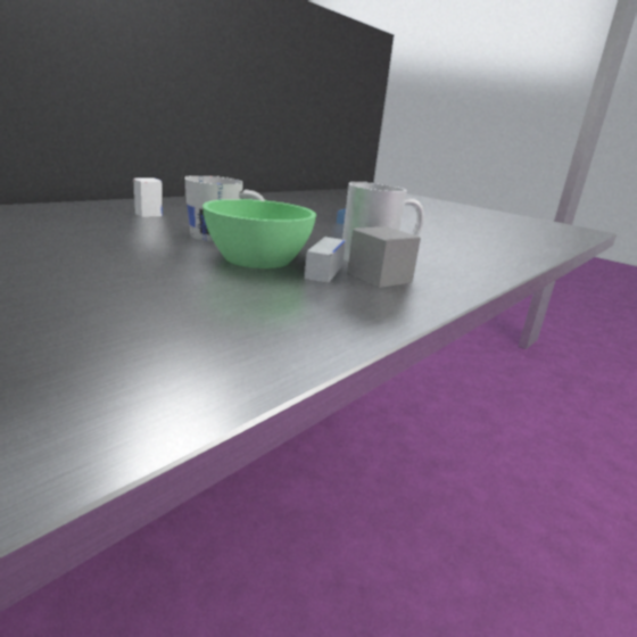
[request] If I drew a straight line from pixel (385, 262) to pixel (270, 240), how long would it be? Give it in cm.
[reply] Approximately 12.6 cm
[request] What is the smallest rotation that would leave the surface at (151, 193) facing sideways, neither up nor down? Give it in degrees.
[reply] Approximately 0°
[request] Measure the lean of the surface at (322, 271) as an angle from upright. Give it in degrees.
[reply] Approximately 0°
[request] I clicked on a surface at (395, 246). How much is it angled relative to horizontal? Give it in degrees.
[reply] Approximately 89°
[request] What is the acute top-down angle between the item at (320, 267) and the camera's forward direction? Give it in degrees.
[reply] Approximately 12°
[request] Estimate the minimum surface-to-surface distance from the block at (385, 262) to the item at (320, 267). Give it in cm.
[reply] Approximately 1.2 cm
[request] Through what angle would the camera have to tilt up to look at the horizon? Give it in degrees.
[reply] Approximately 22°
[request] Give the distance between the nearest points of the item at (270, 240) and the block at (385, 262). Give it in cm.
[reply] Approximately 4.7 cm
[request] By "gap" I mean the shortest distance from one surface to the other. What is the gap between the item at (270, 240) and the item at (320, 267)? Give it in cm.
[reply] Approximately 1.4 cm
